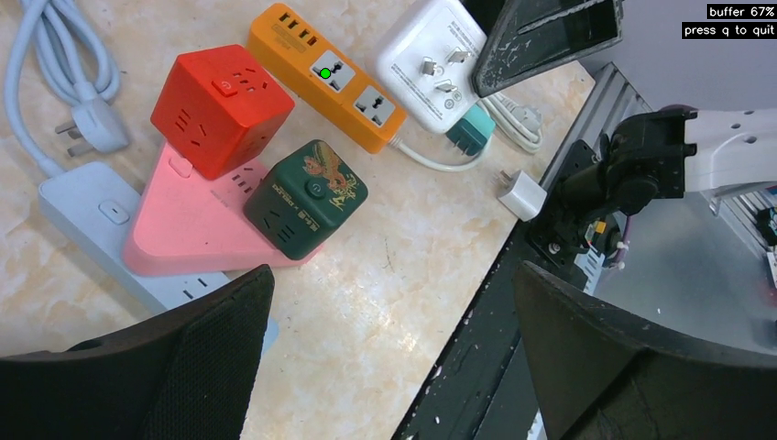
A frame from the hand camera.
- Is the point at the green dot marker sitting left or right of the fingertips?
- Left
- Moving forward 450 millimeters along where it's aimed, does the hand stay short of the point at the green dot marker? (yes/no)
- No
